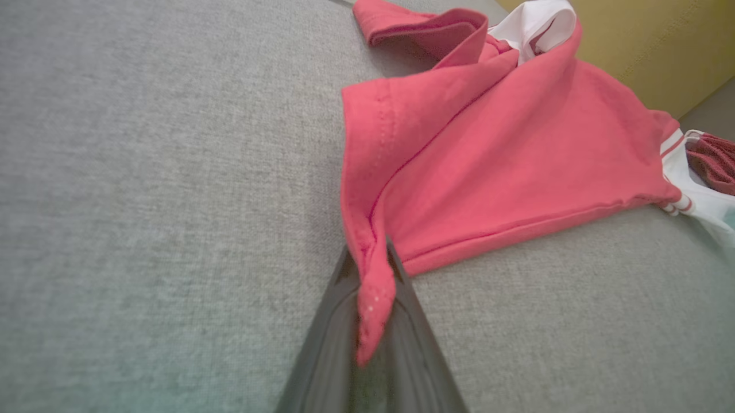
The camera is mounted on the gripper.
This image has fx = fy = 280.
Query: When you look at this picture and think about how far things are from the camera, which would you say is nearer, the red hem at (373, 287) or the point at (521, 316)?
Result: the red hem at (373, 287)
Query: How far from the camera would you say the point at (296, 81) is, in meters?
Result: 0.134 m
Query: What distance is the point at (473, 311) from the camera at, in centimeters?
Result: 10.3 cm
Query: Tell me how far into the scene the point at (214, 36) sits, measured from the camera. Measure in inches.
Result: 5.2 in
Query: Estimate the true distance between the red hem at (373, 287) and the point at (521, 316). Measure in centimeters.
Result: 7.1 cm
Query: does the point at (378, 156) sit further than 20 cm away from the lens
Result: nope
